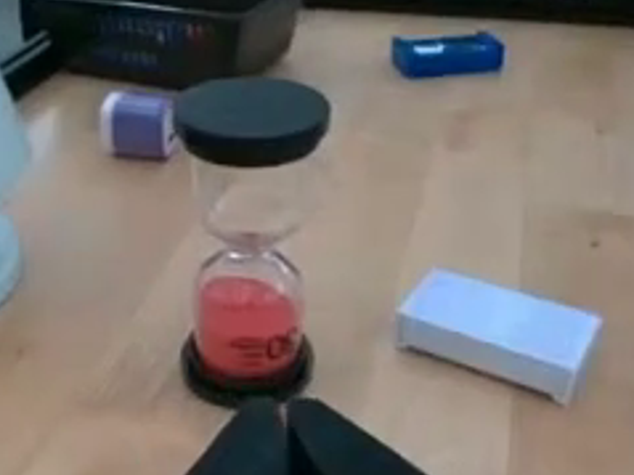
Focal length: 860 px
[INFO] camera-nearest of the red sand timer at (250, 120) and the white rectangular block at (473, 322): the red sand timer
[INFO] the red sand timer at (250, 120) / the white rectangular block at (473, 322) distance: 0.111 meters
